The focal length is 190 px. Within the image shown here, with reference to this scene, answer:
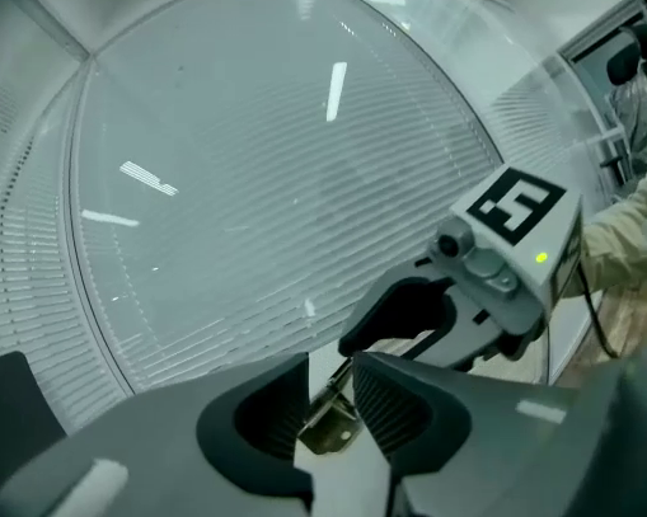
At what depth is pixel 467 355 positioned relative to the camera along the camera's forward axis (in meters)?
0.08

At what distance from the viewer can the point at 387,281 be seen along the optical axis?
16.0 centimetres

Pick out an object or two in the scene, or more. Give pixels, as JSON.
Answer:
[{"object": "worktop", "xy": [345, 493]}]

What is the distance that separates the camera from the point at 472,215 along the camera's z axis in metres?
0.10

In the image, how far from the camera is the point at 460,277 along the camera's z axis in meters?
0.11

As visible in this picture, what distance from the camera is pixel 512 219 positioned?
79 millimetres

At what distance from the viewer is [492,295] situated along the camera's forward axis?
88mm

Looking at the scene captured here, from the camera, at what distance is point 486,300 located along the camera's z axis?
90 millimetres

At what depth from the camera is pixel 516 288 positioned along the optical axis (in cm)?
7.7
